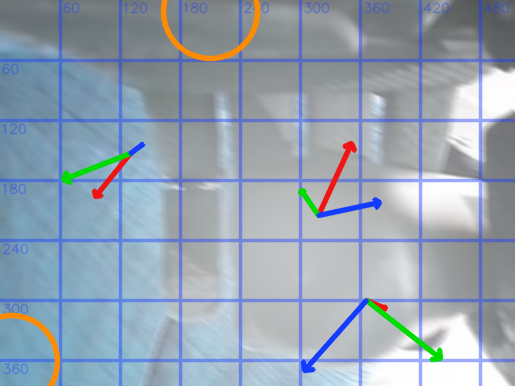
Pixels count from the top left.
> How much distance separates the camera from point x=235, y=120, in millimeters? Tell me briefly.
Close to 112 millimetres.
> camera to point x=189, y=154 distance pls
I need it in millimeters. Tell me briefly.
Maybe 126 millimetres.
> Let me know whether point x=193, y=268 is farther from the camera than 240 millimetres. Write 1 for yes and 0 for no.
0
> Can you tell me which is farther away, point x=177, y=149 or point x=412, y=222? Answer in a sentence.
The more distant is point x=177, y=149.
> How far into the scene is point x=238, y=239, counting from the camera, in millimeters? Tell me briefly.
Maybe 111 millimetres.
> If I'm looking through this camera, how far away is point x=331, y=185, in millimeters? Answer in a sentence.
The camera is 96 millimetres from point x=331, y=185.
